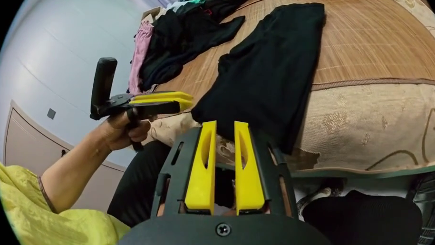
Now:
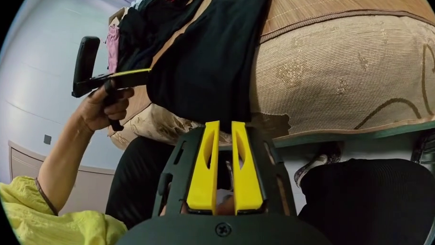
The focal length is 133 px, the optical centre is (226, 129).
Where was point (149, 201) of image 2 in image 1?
hidden
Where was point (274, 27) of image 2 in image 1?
[324, 79]
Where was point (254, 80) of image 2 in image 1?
[304, 122]
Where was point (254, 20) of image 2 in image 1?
[309, 67]
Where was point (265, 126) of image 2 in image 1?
[299, 160]
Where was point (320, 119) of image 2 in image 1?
[341, 160]
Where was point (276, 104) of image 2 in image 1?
[315, 144]
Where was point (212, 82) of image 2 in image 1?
[267, 114]
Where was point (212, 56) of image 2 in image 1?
[268, 90]
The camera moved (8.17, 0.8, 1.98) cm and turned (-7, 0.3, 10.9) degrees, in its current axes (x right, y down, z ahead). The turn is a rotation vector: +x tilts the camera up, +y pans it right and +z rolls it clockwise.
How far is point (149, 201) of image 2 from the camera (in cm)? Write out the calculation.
In image 1: hidden, so can't triangulate
Estimated depth ≈ 34.1 cm
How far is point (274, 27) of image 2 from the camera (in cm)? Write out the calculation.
In image 1: (324, 79)
Lens distortion: too large to triangulate
Estimated depth ≈ 15.8 cm
